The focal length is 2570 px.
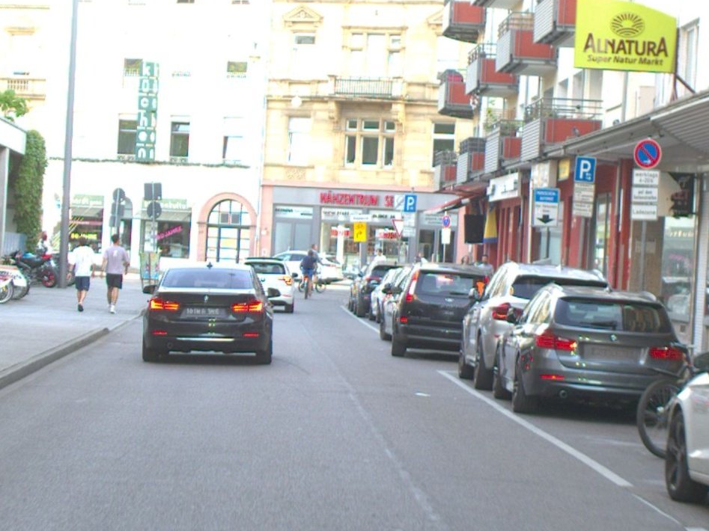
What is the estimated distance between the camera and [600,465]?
20.2 metres

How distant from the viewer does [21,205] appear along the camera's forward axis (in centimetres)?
7845

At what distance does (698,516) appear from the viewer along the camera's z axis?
16433 millimetres

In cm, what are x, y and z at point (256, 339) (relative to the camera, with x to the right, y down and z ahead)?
(-133, 100, 3459)

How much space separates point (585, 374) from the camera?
27.1 metres

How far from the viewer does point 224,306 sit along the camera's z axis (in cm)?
3456

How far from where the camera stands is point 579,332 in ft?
89.1

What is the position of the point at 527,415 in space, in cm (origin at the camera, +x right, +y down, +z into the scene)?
(177, 152, 2626)

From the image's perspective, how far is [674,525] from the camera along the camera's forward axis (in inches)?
621

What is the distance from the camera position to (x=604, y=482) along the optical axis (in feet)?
60.8

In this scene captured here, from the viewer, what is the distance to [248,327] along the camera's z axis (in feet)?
113

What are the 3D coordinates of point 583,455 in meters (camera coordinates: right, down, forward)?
(1.87, 1.54, 20.97)
